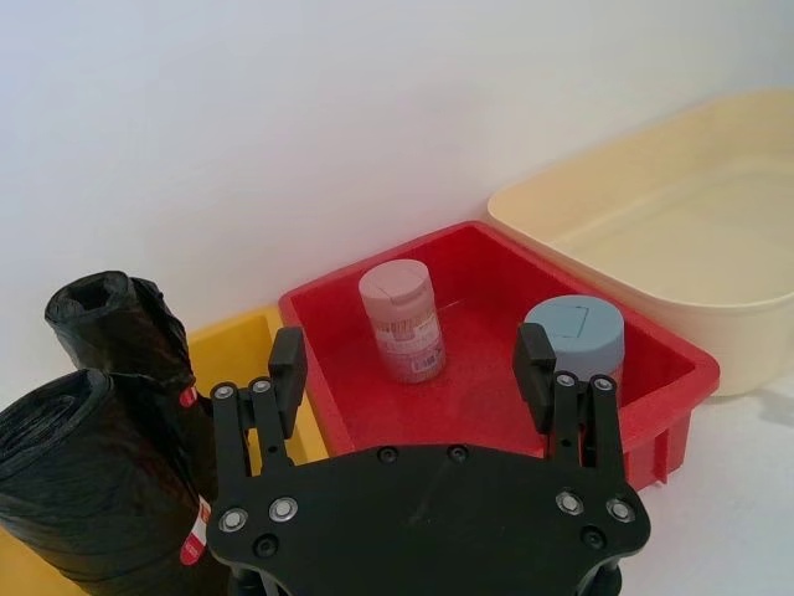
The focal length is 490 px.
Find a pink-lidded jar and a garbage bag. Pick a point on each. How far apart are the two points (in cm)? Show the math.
Pink-lidded jar: at (398, 297), depth ≈ 33.1 cm
Garbage bag: at (97, 491), depth ≈ 15.5 cm
Difference across the image ≈ 11.6 cm
Depth difference = 33.1 − 15.5 = 17.6 cm
Straight-line distance = √(difference across the image² + depth difference²) = √(11.6² + 17.6²) = 21.1 cm
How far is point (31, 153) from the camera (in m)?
0.293
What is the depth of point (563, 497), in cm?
10.6
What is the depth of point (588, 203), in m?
0.512
